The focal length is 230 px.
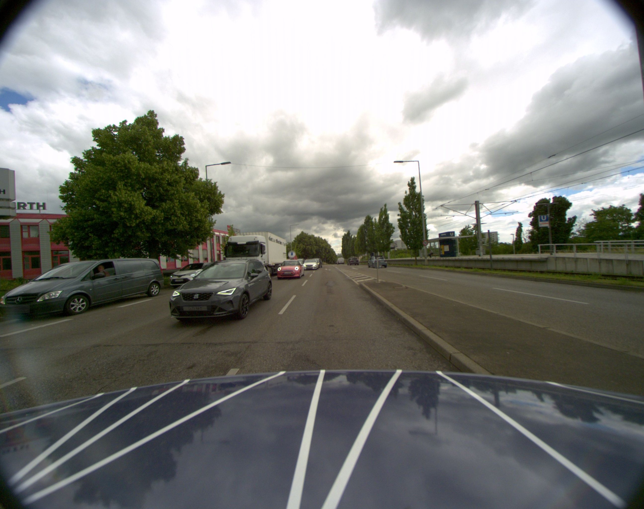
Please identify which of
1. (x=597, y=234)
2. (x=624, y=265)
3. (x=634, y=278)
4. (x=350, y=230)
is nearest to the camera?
(x=634, y=278)

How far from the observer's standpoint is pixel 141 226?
13.0 meters

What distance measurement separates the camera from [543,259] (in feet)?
54.8

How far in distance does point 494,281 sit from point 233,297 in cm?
1305

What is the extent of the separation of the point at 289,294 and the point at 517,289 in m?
9.65

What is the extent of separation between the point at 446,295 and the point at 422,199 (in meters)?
17.1

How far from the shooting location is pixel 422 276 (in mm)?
15364

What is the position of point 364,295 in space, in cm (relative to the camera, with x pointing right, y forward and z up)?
(169, 921, -155)

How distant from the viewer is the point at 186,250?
57.5 ft

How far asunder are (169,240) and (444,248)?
32.9m

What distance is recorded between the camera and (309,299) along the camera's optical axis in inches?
348

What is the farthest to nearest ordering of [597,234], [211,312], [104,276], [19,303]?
[597,234] > [104,276] > [19,303] > [211,312]

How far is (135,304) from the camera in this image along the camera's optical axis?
31.1 ft

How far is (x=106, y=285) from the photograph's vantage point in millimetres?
8321

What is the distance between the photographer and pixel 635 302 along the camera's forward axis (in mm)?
6694

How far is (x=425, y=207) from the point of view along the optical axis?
86.8ft

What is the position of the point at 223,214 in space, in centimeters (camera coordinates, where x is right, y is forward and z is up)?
(-824, 1874, 353)

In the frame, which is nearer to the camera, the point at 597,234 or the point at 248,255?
the point at 248,255

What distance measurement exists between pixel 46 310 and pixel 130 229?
7546mm

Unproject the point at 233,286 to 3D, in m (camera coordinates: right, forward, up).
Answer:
(-2.35, 5.92, -0.76)

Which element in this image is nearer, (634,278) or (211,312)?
(211,312)

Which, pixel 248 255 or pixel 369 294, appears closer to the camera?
pixel 369 294

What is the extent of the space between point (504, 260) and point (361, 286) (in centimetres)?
1669
